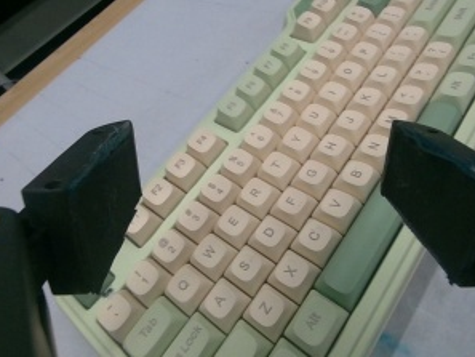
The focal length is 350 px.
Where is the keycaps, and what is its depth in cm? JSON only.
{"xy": [280, 213], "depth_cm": 17.0}
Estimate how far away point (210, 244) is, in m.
0.17
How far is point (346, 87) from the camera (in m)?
0.20
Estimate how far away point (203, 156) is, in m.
0.20
